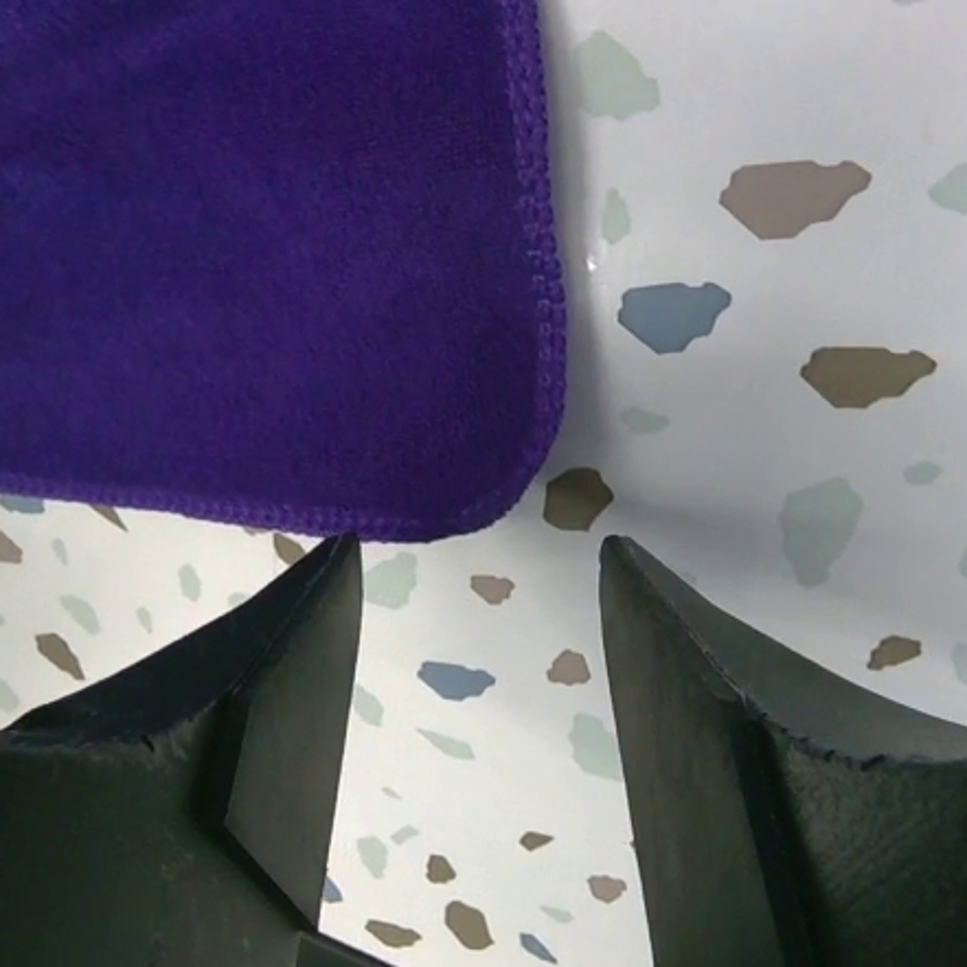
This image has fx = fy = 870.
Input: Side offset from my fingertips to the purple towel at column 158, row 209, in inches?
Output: The lateral move that lines the hand up with the purple towel at column 158, row 209 is 2.5 in left.
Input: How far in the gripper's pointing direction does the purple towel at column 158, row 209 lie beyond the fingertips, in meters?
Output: The remaining forward travel before the fingers are even with the purple towel at column 158, row 209 is 0.065 m.
